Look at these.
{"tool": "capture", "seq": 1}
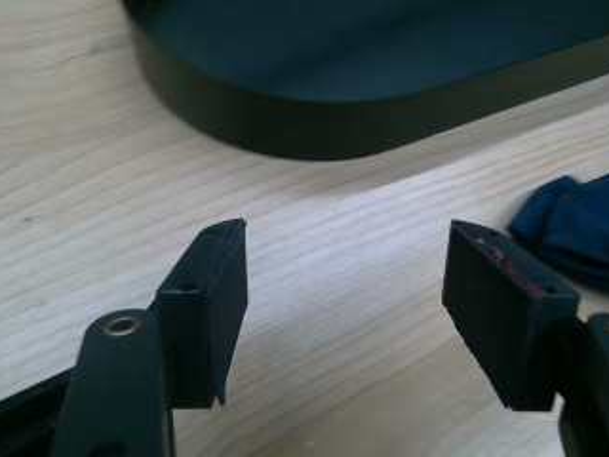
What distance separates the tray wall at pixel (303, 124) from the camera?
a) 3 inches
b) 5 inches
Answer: b
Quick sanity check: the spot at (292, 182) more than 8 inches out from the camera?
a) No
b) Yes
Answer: a
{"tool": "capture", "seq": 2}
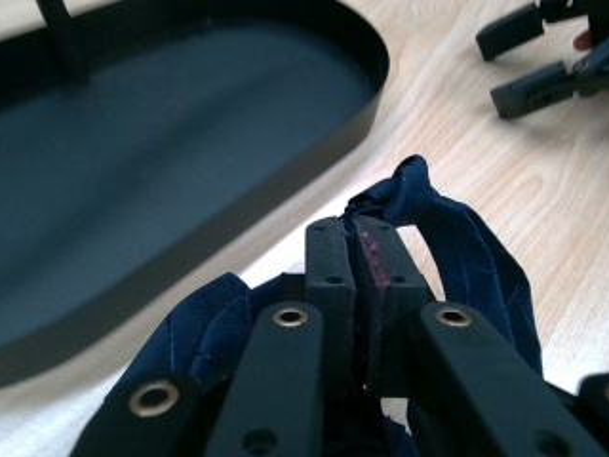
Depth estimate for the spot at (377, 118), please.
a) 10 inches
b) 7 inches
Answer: a
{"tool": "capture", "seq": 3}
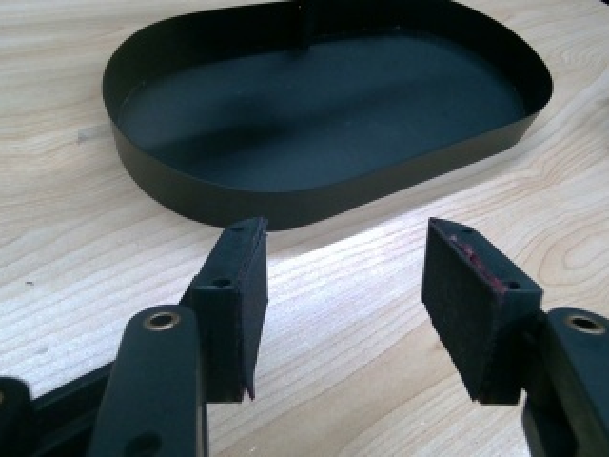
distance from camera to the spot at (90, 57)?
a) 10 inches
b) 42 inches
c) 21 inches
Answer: a
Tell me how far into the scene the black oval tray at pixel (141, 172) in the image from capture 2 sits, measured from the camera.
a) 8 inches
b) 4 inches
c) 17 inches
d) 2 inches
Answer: a
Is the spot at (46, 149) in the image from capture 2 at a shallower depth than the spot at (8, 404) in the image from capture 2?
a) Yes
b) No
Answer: b
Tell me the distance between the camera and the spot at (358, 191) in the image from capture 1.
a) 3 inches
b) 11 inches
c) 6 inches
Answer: c
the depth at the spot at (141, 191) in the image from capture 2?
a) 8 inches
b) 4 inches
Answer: a
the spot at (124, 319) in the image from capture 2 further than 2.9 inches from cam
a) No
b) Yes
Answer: b
